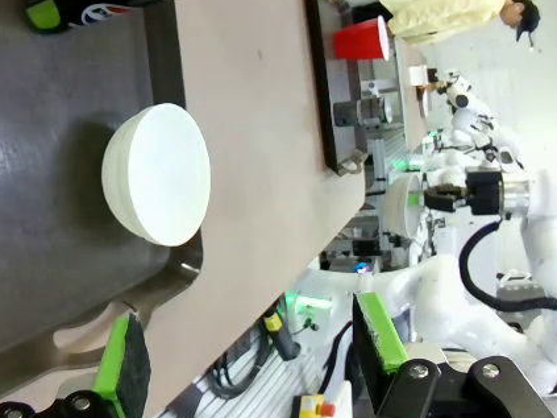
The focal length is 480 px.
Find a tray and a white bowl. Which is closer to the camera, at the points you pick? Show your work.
Tray: at (4, 112), depth ≈ 31.1 cm
White bowl: at (156, 164), depth ≈ 36.8 cm
Comparison: 31.1 < 36.8
Closer: tray
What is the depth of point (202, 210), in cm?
40.9
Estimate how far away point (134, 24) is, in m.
0.448
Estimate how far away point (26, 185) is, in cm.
32.5
